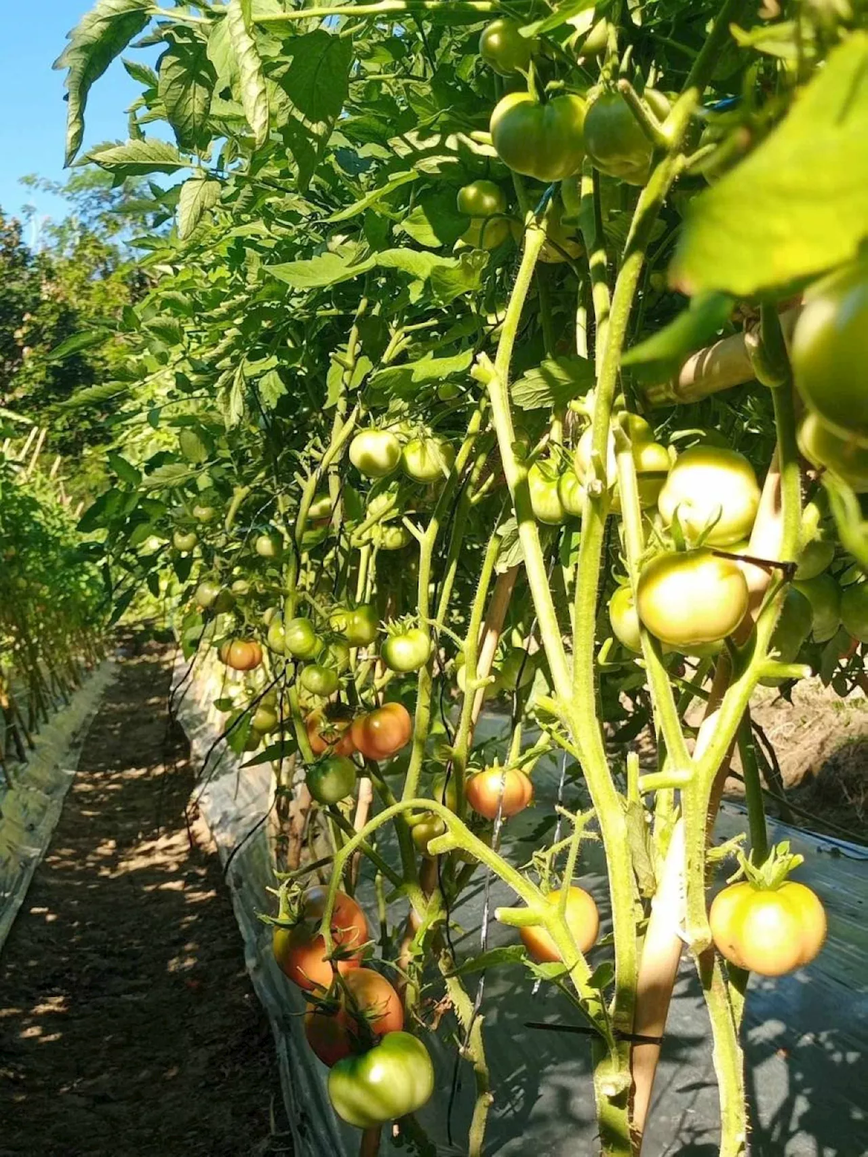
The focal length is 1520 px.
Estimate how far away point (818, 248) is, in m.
0.409
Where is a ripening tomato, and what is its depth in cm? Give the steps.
Location: (767, 927)
Endpoints: (708, 922), (825, 930)
Span in pixels = √((825 - 708)² + (930 - 922)²) = 117 px
True span ≈ 6.1 cm
Depth = focal length · true span / span in pixels = 1520 · 6.1 / 117 = 79.2 cm
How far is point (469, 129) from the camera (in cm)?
100.6
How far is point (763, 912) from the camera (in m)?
0.786
